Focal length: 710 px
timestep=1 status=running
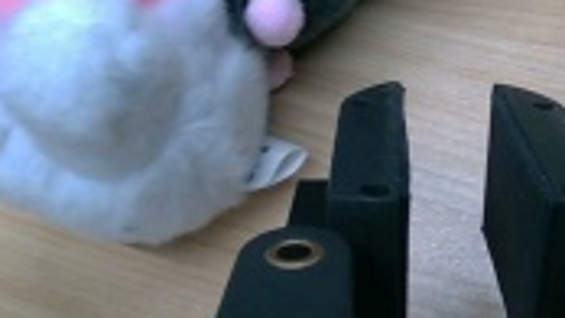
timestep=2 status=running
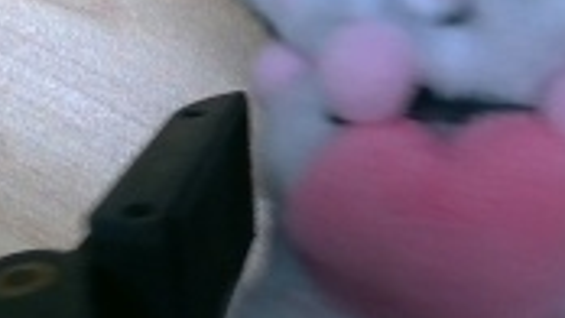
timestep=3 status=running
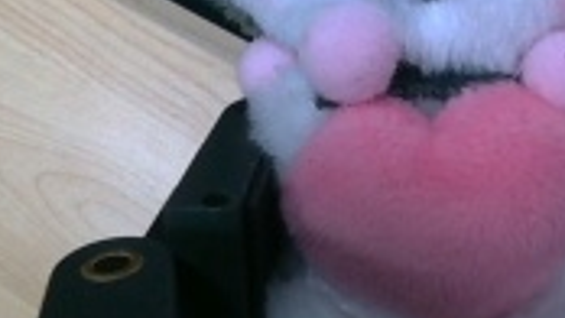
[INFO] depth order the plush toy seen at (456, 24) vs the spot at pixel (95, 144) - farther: the spot at pixel (95, 144)
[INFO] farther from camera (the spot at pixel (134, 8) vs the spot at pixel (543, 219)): the spot at pixel (134, 8)
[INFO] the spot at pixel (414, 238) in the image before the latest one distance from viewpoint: 7 centimeters
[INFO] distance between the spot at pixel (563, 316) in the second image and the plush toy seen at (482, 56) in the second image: 3 centimeters
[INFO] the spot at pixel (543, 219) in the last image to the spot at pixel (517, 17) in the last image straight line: 2 centimeters
